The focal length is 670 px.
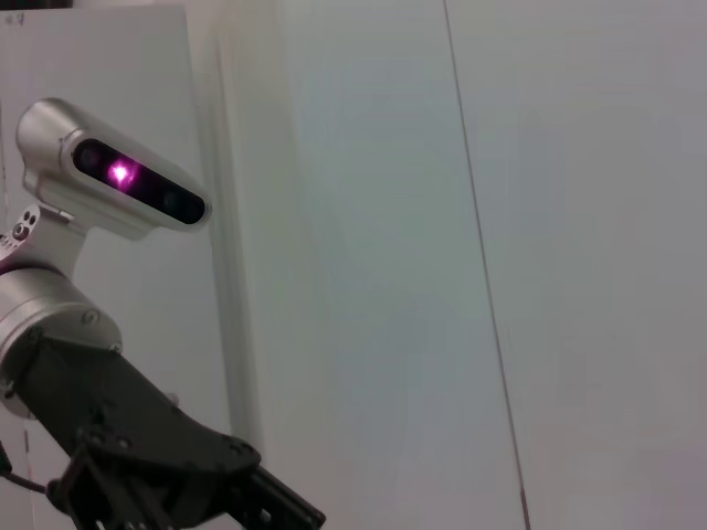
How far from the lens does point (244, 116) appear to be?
100.0 cm

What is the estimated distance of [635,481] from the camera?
436 mm

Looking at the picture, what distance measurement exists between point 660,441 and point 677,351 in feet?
0.198

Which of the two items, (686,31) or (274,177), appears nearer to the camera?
(686,31)

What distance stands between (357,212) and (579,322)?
0.313 m

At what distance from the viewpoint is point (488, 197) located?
52.8 cm

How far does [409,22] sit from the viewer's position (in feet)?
1.974

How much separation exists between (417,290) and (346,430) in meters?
0.239

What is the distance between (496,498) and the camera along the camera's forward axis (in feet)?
1.831

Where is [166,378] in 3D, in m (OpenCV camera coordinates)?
(-0.304, 0.173, 1.050)

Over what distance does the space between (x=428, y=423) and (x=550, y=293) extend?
0.213m

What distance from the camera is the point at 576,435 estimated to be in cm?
47.6

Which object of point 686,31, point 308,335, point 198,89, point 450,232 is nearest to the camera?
point 686,31

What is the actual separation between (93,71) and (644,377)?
0.957 m

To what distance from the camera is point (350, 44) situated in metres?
0.697

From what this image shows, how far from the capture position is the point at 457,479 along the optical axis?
60.1 cm

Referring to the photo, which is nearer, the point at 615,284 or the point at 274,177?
the point at 615,284

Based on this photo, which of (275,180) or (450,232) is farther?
(275,180)

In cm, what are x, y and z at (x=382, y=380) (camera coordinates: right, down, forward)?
(2.3, 11.8, 69.8)

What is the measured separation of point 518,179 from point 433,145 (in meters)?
0.113

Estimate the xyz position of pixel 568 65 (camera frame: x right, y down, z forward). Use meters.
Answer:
(0.137, -0.133, 0.445)

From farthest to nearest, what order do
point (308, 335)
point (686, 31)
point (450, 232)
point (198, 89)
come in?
point (198, 89)
point (308, 335)
point (450, 232)
point (686, 31)

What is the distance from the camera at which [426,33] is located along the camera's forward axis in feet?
1.901
